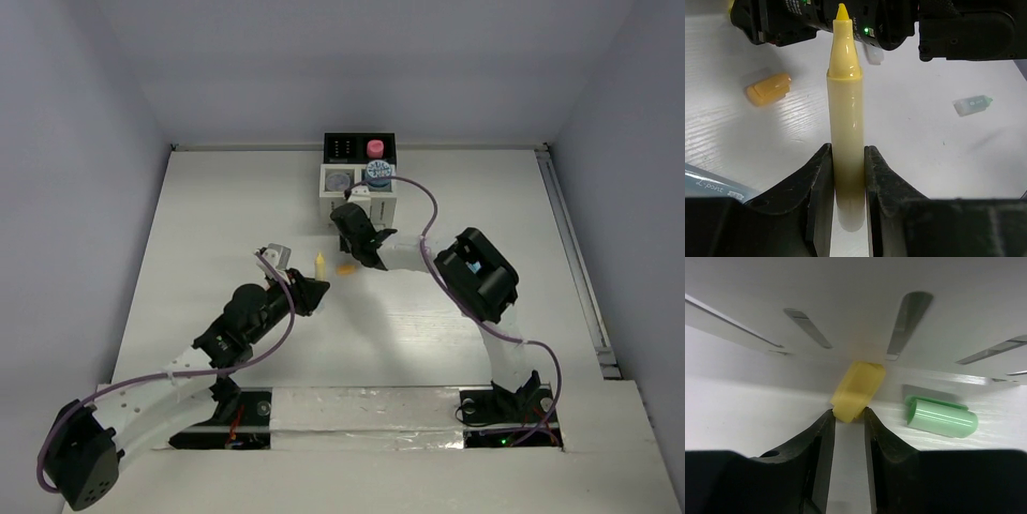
**How far away does the uncapped yellow marker at 845,115 sit from the point where this was shot (inches)?**
Approximately 4.3 inches.

**How far away does the spot at 858,112 sit from the point where this was shot (inches)?**
Approximately 4.4 inches.

**How far away does the blue marker at 695,177 sit from the point where this was shot (inches)?**
Approximately 9.0 inches.

**How far away does the spot at 730,145 sit from the point where this was shot (inches)?**
Approximately 10.3 inches.

**How far away does the spot at 748,103 sit from the point where this was shot (inches)?**
Approximately 11.3 inches.

**How far away does the spot at 967,194 sit from the point where this was shot (inches)?**
Approximately 15.5 inches.

**From where this photo was taken, how far away is the spot at 701,126 (inches)?**
The depth is 10.1 inches.

